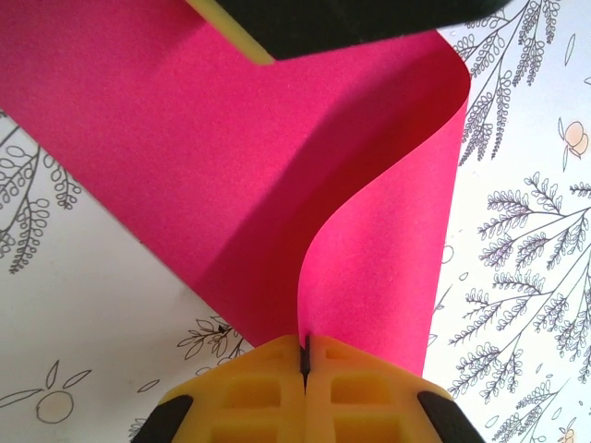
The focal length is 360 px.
> Can you tell how far pixel column 203, row 186 is from the camera?
9.1 centimetres
> Can you tell how far pixel column 273, row 385 is from the camera?
7.1 centimetres
> Can you tell how far pixel column 379, row 114 is from the camera?
10.2 centimetres
